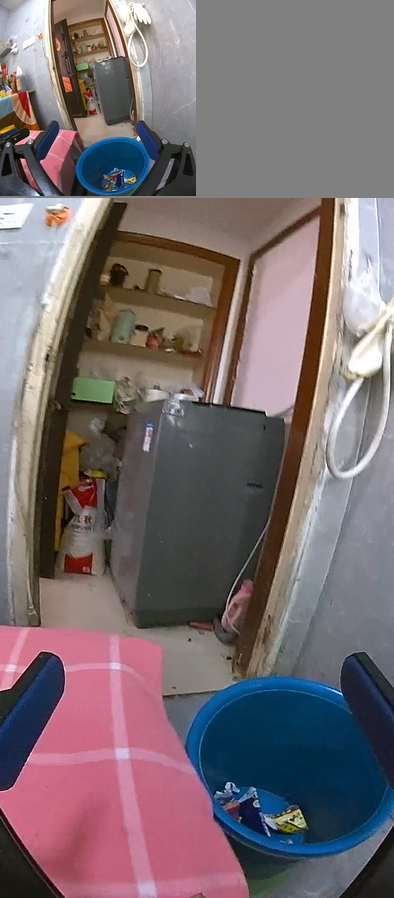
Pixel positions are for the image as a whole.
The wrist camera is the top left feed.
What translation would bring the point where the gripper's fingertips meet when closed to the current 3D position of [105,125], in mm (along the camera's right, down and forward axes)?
(101, 361, 1149)

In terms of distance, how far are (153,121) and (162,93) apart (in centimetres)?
33.5

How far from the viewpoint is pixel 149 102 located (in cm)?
75.6

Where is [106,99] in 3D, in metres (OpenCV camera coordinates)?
(0.101, 0.016, 1.140)

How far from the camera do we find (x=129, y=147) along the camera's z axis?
0.34m

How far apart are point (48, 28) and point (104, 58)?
1.46 m

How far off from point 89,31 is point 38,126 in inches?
84.26

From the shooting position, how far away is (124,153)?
0.37 metres

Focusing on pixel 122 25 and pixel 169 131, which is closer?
pixel 169 131

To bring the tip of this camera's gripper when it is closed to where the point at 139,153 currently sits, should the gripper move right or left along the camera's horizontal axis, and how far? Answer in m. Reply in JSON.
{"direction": "right", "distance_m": 0.164}

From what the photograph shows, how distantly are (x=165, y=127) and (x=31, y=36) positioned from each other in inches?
58.08

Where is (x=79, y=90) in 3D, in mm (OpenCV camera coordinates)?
(-313, -133, 1600)

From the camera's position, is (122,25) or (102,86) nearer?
(122,25)

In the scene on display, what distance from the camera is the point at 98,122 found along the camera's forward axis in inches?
54.97

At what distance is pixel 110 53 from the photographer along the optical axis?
1783 mm

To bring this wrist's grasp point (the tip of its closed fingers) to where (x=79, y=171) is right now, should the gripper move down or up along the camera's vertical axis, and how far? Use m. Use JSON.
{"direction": "down", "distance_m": 0.229}

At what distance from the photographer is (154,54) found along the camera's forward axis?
0.53 metres

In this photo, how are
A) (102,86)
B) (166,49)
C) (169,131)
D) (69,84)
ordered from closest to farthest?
(166,49)
(169,131)
(102,86)
(69,84)

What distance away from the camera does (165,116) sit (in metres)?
0.56

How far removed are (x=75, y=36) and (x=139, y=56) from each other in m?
1.74

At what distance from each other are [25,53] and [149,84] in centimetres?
124.6

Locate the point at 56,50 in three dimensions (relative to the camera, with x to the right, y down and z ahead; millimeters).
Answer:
(-411, -470, 771)

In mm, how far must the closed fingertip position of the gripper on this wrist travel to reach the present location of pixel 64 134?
303

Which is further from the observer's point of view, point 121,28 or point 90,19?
point 90,19

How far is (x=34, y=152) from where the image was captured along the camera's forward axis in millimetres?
56

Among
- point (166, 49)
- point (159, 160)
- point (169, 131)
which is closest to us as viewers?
point (159, 160)

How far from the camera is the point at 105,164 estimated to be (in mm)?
404
